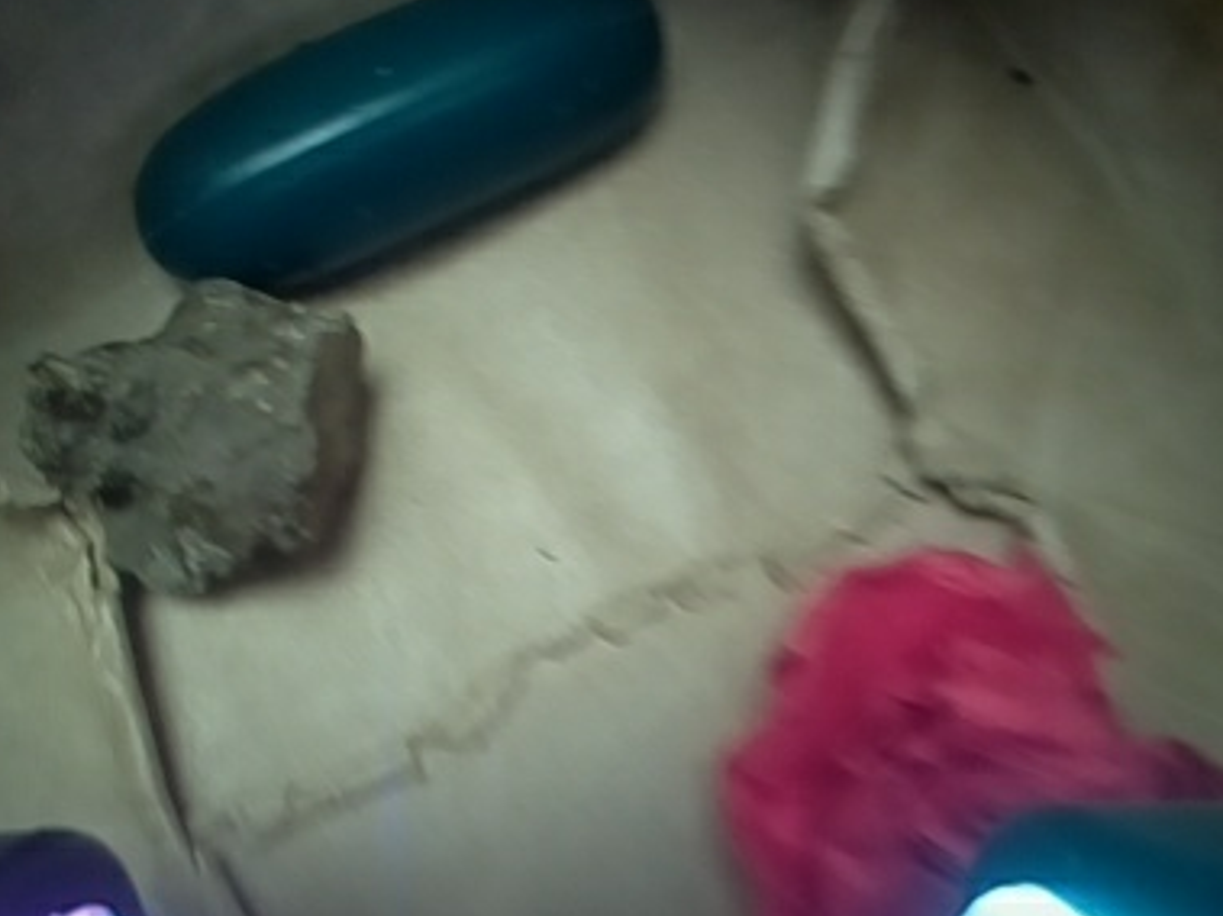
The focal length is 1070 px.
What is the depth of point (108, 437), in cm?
11.4
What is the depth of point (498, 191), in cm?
14.0
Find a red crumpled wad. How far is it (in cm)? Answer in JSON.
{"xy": [930, 749], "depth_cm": 9.8}
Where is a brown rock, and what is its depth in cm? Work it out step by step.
Location: (198, 430)
Edges: (81, 502), (364, 367)
Size in the image = √((364 - 81)² + (502 - 367)²) = 314 px
Real size ≈ 3.5 cm
Distance = focal length × real size / size in the image = 1070 × 3.5 / 314 = 11.9 cm
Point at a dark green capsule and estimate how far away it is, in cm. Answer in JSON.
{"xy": [404, 117], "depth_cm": 12.9}
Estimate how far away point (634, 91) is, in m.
0.140
